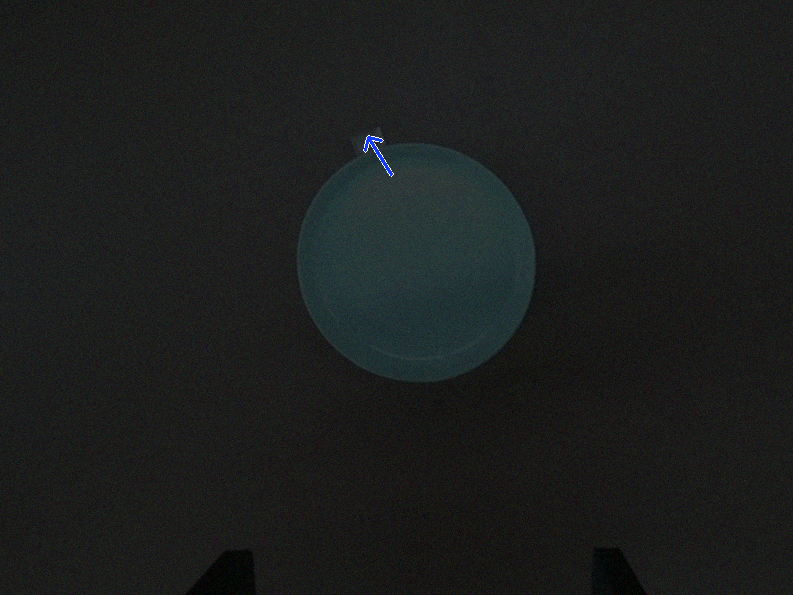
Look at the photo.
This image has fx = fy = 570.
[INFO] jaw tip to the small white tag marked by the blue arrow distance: 35.2cm
